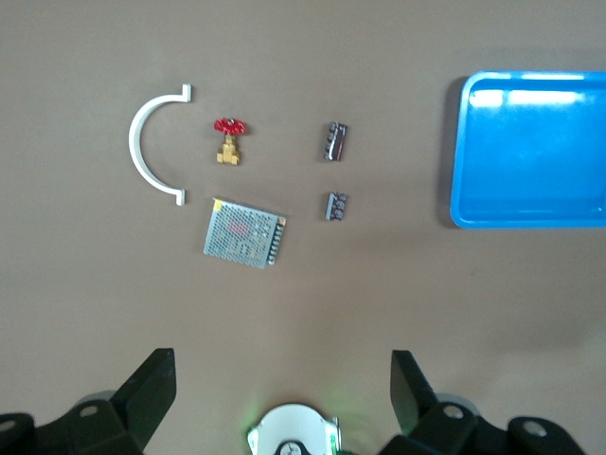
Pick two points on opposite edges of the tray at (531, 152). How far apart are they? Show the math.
Actual size ≈ 26.4 cm
Opposite edges: (528, 71), (528, 227)
Apparent size = 227 - 71 = 156 px
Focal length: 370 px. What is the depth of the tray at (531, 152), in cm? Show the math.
Depth = focal length × actual size / apparent size = 370 × 26.4 / 156 = 62.6 cm
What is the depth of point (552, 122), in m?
0.65
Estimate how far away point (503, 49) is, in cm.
61.4
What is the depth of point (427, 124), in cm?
63.9
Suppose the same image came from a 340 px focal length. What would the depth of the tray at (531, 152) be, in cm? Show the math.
Depth = focal length × actual size / apparent size = 340 × 26.4 / 156 = 57.5 cm
